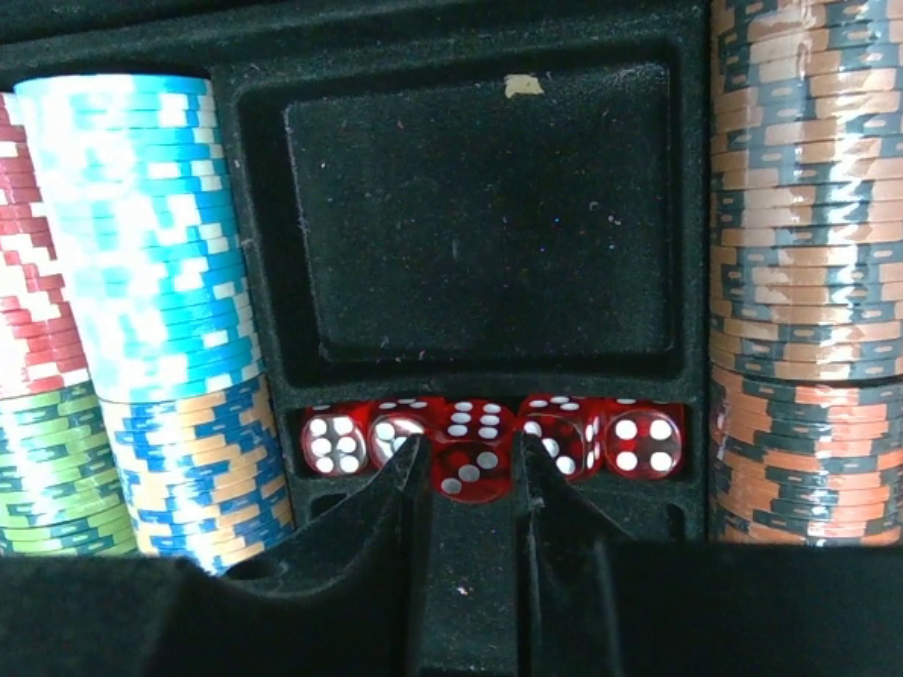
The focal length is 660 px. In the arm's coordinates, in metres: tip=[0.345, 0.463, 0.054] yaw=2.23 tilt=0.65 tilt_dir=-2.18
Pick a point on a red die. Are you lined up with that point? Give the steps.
Red die: pixel (474, 474)
Where the gripper would land if lowered straight down: (472, 447)
Error right in the picture ≈ 0.000 m
Error up in the picture ≈ -0.006 m
Picture right, in the arm's axes = (cos(yaw), sin(yaw)) = (cos(2.23), sin(2.23)) = (-0.612, 0.790)
Picture up, in the arm's axes = (-sin(yaw), cos(yaw)) = (-0.790, -0.612)
Move = error right × picture right + error up × picture up = 0.000 × (-0.612, 0.790) + (-0.006) × (-0.790, -0.612) = (0.005, 0.004) m
New position = tip + move = (0.345, 0.463) + (0.005, 0.004) = (0.350, 0.467) m
Length of the move = √(0.005² + 0.004²) = 0.006 m
Lined up (within 0.02 m)? 0.006 < 0.02, so yes
